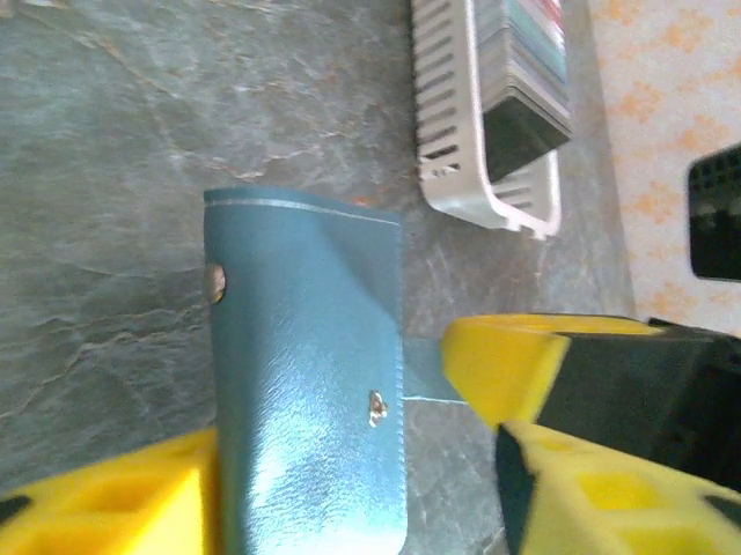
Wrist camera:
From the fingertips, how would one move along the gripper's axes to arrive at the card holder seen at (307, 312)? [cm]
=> 1.1 cm to the left, 3.1 cm up and 0.1 cm forward
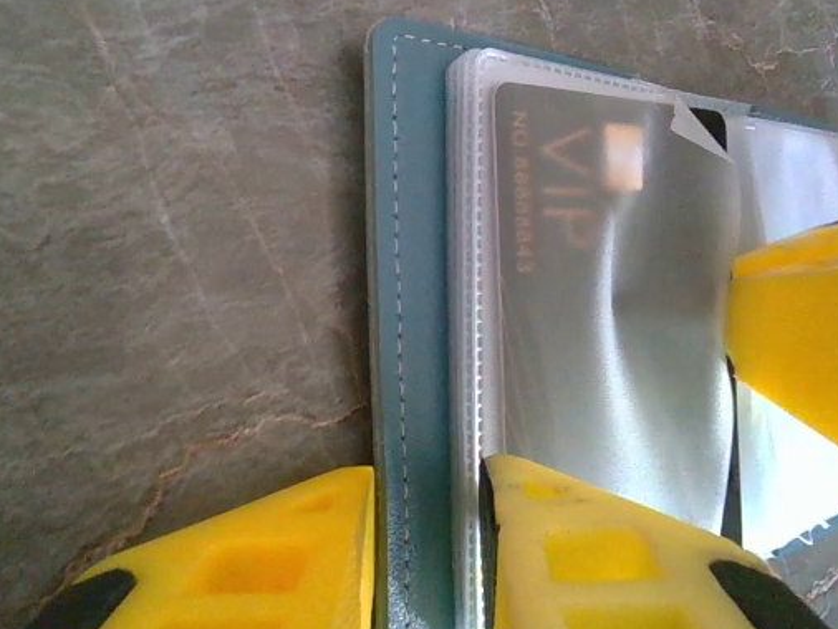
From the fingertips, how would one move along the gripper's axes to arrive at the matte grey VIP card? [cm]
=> 3.1 cm to the right, 3.3 cm up and 3.8 cm forward
